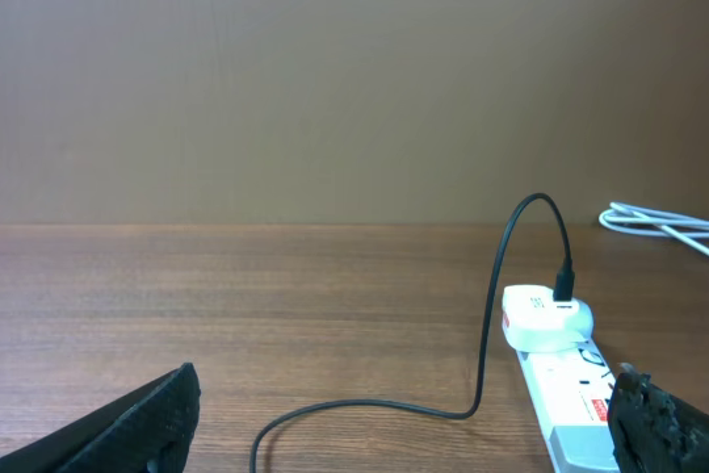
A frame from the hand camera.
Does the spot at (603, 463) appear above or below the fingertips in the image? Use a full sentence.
In the image, the spot at (603, 463) is below the fingertips.
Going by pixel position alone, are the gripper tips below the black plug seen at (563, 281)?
Yes.
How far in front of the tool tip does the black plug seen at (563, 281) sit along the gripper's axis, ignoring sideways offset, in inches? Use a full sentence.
In the gripper's forward direction, the gap from the tips to the black plug seen at (563, 281) measures 9.3 inches.
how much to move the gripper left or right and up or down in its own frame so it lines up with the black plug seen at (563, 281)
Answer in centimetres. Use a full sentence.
It's 13.0 centimetres right and 11.0 centimetres down in the gripper's frame.
